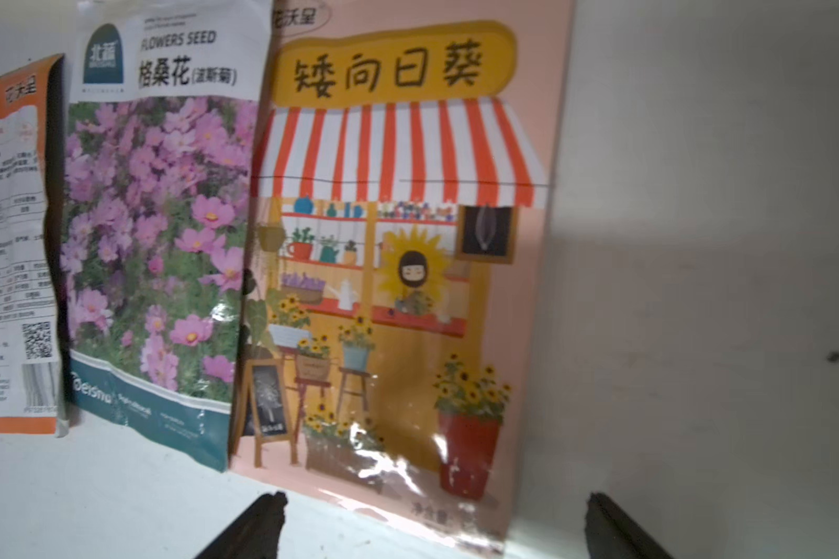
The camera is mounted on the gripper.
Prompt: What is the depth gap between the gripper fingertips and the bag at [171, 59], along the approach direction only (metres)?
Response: 0.095 m from the fingertips.

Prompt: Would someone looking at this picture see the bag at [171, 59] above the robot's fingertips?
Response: Yes.

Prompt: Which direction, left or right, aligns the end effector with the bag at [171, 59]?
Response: Confirmed: left.

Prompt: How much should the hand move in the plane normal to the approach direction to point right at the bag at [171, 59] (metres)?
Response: Go 0.099 m left and 0.107 m up.

